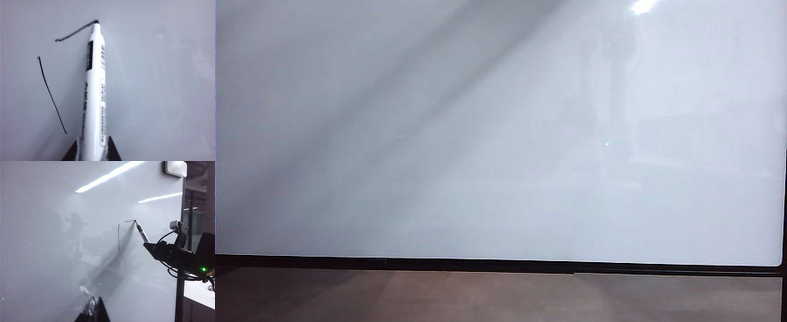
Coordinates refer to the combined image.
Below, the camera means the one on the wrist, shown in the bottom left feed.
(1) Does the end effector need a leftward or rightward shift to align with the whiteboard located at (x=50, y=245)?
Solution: left
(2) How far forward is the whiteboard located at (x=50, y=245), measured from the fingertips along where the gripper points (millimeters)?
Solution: 310 millimetres
